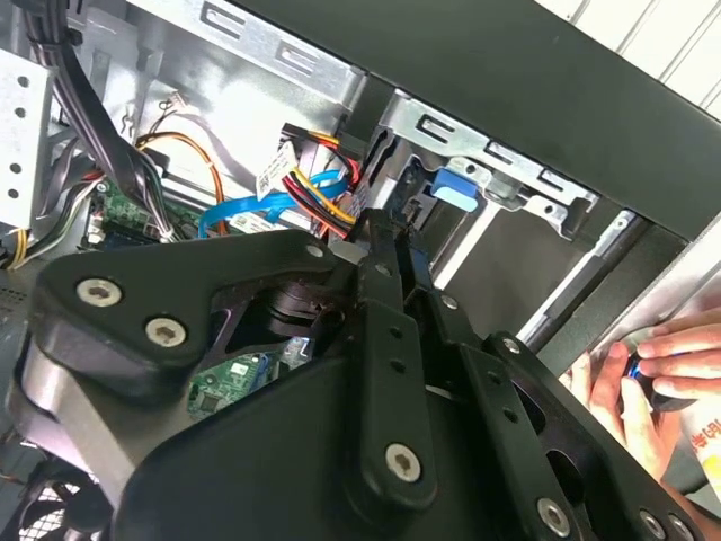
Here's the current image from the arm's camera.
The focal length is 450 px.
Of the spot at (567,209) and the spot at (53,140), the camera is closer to the spot at (567,209).
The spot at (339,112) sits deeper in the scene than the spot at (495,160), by 5.9 in.
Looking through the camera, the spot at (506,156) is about 5.7 in away.
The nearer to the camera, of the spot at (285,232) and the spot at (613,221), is the spot at (285,232).
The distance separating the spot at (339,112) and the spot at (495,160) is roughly 6.9 in.
